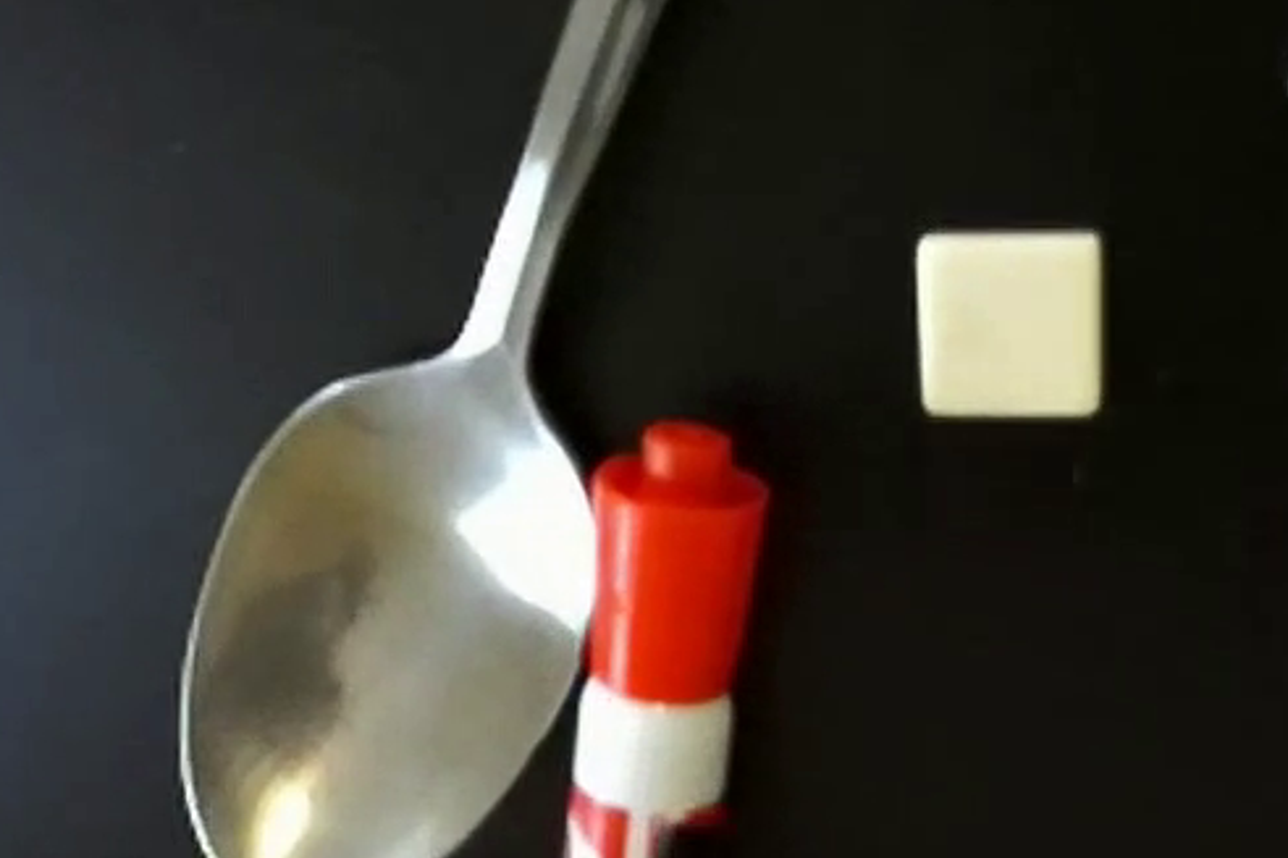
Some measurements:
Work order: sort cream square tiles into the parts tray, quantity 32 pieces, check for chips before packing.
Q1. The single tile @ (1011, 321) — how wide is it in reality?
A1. That'd be about 19 millimeters.

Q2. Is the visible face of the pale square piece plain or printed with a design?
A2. Plain, with no design

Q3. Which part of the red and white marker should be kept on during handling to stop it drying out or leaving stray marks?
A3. Cap

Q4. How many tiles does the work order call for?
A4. The work order calls for 32 pieces.

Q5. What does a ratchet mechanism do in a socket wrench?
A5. Lets it drive in one direction only

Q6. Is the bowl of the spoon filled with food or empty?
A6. It is empty

